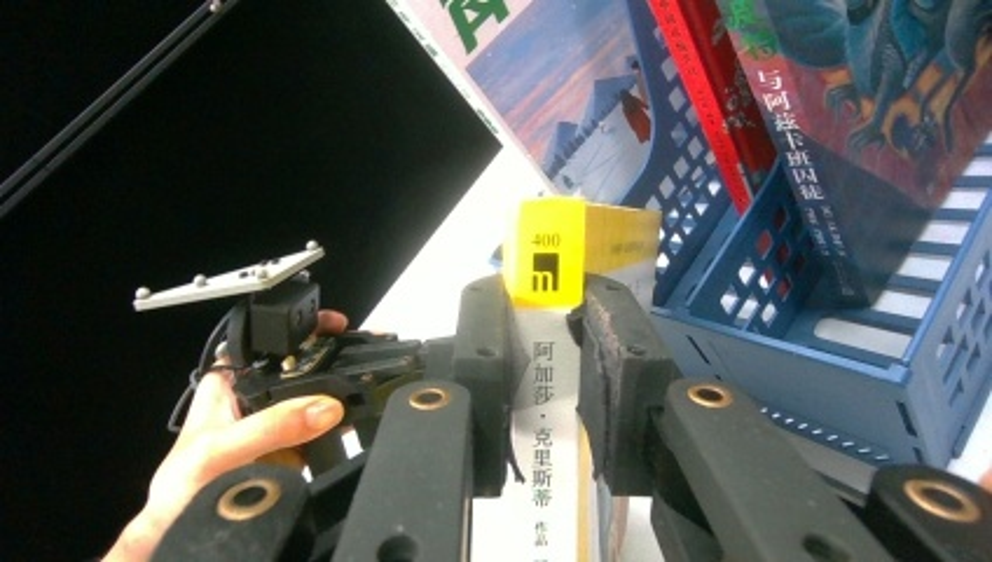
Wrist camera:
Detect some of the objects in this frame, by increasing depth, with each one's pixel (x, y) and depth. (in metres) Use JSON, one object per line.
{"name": "blue plastic basket", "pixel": [908, 375], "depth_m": 0.160}
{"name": "red book", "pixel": [703, 52], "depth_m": 0.201}
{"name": "dragon cover book", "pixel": [873, 111], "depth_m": 0.224}

